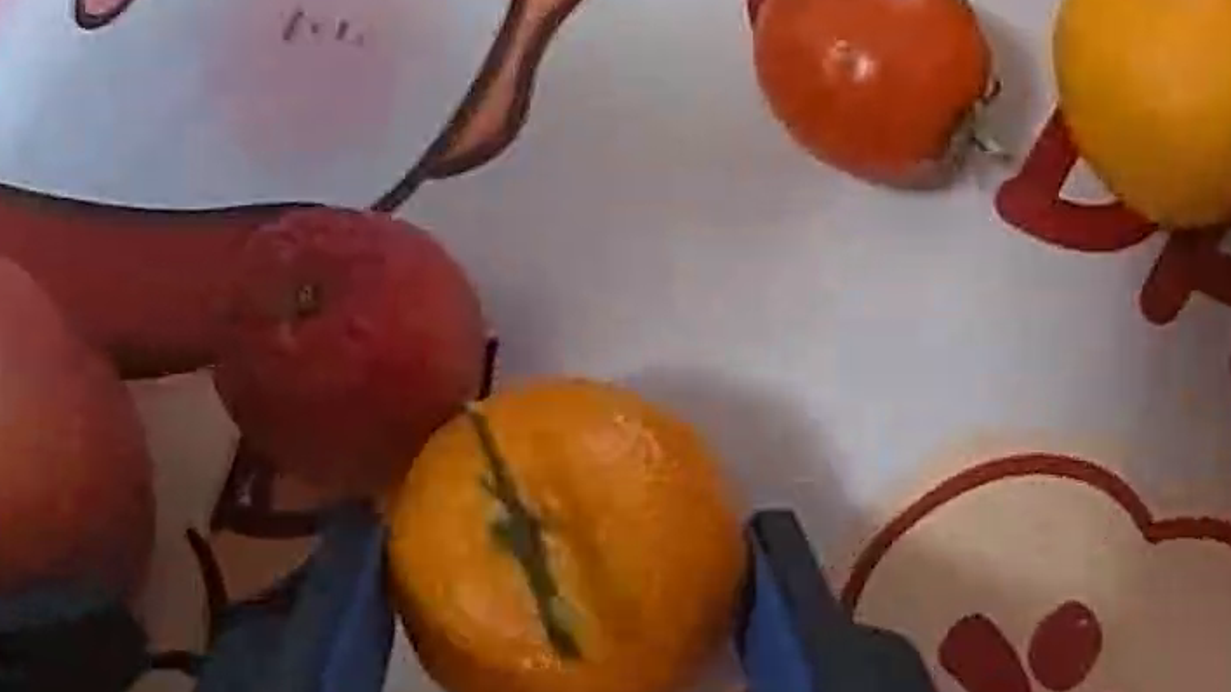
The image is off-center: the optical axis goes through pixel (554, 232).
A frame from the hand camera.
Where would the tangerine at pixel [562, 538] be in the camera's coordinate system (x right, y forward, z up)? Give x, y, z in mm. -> [0, 101, -27]
